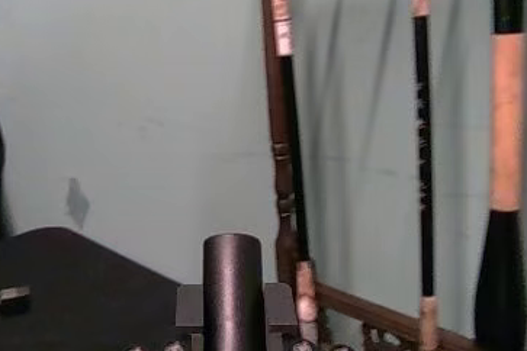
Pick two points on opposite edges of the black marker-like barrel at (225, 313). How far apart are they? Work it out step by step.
True size ≈ 1.5 cm
Edges: (205, 314), (263, 312)
Size in pixels = √((263 − 205)² + (314 − 312)²) = 58 px
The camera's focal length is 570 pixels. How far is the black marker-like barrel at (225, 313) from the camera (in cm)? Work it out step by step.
Depth = focal length × true size / size in pixels = 570 × 1.5 / 58 = 14.7 cm
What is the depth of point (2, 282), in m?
0.685
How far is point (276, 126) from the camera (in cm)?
36.8
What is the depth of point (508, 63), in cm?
24.7
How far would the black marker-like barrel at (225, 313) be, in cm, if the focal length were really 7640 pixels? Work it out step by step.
Depth = focal length × true size / size in pixels = 7640 × 1.5 / 58 = 197.6 cm
